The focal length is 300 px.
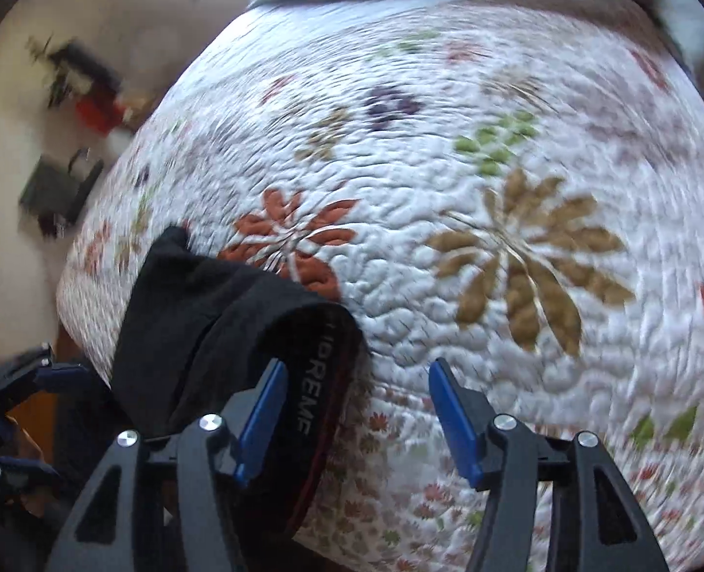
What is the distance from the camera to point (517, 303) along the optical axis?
163 mm

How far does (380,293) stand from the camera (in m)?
0.204

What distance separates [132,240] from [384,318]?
506 mm

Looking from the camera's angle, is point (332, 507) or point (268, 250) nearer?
point (332, 507)

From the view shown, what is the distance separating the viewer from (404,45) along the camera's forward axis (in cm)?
32.8

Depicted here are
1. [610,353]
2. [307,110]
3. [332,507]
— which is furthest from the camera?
[307,110]

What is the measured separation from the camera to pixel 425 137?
240 millimetres

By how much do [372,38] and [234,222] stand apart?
1.303ft

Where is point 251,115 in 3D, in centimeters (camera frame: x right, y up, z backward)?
(-16.5, 27.7, -41.1)

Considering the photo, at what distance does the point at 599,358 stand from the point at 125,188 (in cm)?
92.2

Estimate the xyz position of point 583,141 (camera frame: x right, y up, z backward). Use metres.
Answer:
(0.195, 0.124, -0.175)

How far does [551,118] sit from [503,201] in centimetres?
11.5

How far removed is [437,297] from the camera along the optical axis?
0.186m

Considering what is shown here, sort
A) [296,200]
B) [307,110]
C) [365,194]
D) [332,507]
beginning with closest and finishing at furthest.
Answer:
[332,507], [365,194], [296,200], [307,110]

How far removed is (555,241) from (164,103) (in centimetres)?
130.2

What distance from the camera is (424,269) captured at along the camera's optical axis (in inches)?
7.72

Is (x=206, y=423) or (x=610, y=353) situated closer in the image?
(x=206, y=423)

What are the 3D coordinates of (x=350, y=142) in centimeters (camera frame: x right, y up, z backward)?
(-0.2, 14.4, -27.7)

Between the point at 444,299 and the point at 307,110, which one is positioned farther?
the point at 307,110

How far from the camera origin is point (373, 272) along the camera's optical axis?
0.694 ft

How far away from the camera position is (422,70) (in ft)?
0.934

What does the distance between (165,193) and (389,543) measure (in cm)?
57.3

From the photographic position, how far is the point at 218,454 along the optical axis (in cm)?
6.6
